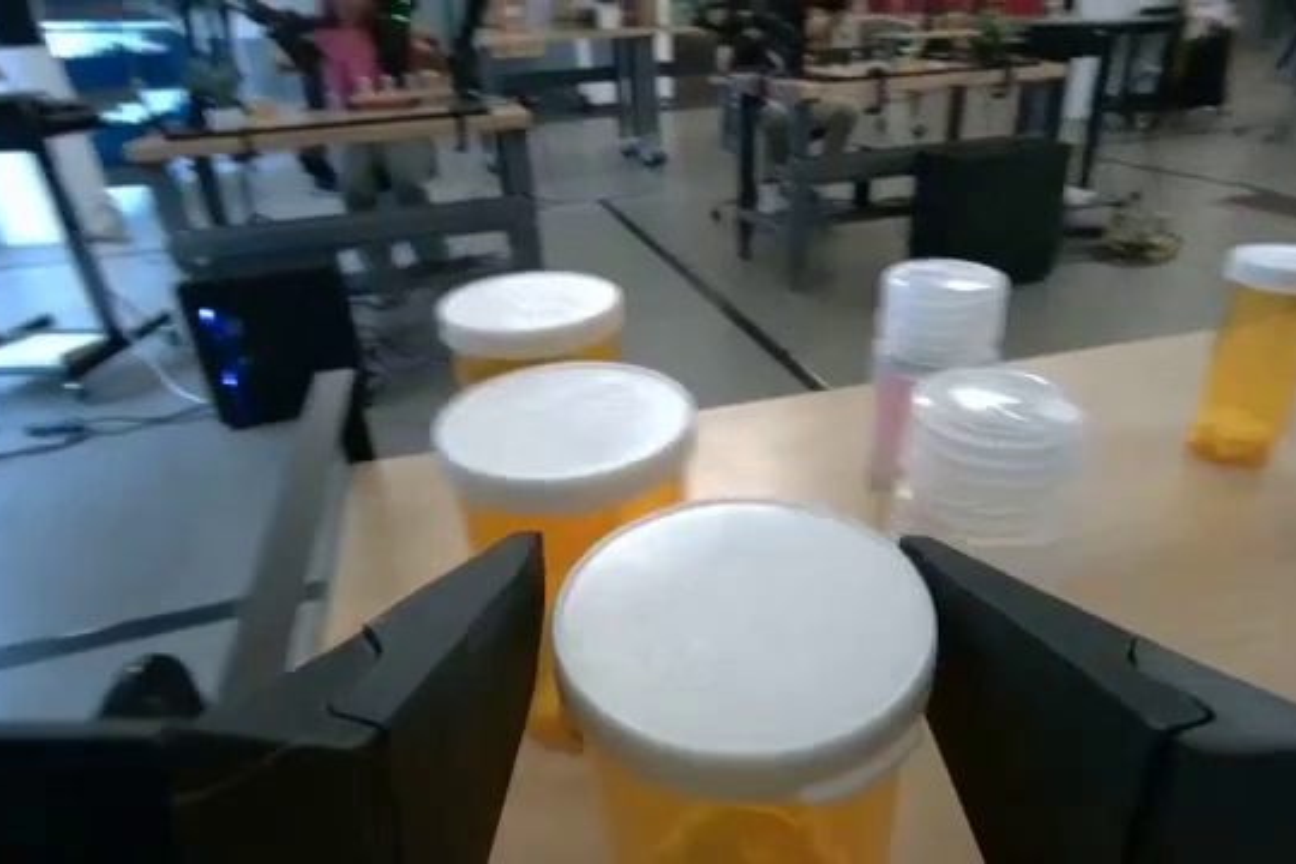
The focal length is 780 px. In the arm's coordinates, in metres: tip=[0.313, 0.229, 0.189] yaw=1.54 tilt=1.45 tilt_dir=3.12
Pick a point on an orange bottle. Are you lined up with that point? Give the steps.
Orange bottle: at (738, 685)
Where the gripper would land if it went straight down: (737, 573)
Error right in the picture ≈ -0.002 m
Error up in the picture ≈ -0.027 m
Picture right, in the arm's axes = (cos(yaw), sin(yaw)) = (cos(1.54), sin(1.54)) = (0.031, 1.000)
Picture up, in the arm's axes = (-sin(yaw), cos(yaw)) = (-1.000, 0.031)
Move = error right * picture right + error up * picture up = -0.002 * (0.031, 1.000) + (-0.027) * (-1.000, 0.031) = (0.027, -0.003) m
New position = tip + move = (0.313, 0.229) + (0.027, -0.003) = (0.340, 0.226) m
Distance to move = sqrt(0.027^2 + (-0.003)^2) = 0.027 m
Lined up (within 0.02 m)? 0.027 >= 0.02, so no
